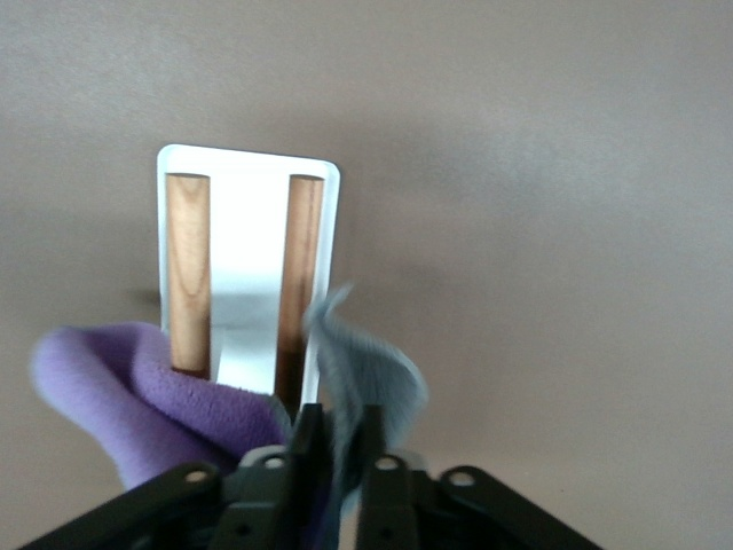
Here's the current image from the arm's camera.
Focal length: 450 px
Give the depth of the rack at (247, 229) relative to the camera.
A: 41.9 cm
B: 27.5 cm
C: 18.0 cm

B

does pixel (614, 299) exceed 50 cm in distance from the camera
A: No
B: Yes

A

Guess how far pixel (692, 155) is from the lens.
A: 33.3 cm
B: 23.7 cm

A

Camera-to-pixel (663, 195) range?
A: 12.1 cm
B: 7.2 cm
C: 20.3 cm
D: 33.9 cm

D

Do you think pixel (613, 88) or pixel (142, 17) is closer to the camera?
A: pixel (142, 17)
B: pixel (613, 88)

A

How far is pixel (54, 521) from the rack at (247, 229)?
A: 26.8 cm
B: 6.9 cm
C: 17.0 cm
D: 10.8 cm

A

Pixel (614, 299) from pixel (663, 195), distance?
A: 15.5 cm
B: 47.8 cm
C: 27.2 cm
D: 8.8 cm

D

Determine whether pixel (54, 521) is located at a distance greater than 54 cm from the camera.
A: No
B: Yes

A

